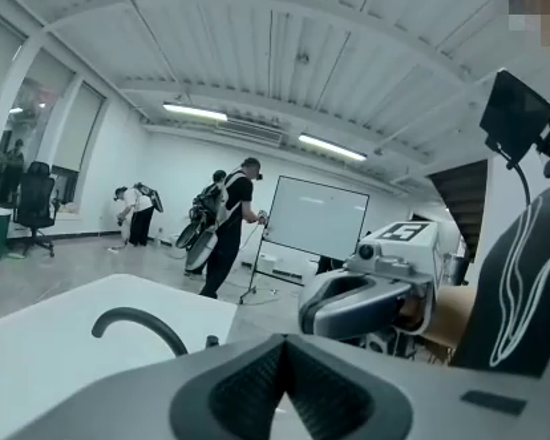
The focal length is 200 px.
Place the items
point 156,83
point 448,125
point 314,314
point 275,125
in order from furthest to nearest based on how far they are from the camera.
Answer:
point 275,125
point 156,83
point 448,125
point 314,314

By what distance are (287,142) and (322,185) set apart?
81.10 inches

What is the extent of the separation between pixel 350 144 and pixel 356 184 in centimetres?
102.9

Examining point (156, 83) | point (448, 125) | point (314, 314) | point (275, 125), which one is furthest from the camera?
point (275, 125)

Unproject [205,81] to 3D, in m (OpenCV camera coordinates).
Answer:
(-1.021, -2.021, 2.565)

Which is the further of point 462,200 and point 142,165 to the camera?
point 142,165

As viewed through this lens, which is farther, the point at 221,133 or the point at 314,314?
the point at 221,133

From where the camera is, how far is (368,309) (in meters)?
0.133

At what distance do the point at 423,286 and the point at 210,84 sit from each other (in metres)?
3.400

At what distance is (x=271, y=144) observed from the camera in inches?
148.66

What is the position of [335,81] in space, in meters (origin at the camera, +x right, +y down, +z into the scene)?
(0.670, -1.600, 2.012)

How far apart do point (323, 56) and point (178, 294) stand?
2.382 meters

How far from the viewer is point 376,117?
239.4cm

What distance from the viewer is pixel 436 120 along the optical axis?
1.917 meters

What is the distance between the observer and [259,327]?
1.782m

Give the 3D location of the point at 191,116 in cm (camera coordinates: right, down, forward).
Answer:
(-163.3, -205.1, 360.8)

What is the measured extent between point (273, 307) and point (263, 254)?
59.20 inches

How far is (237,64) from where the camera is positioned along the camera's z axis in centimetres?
210.5

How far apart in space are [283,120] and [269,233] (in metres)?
2.018

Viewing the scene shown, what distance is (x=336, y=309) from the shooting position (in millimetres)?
128

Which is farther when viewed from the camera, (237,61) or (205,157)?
(205,157)

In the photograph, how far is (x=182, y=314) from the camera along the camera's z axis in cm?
86.4

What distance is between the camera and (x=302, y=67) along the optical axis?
1933 millimetres
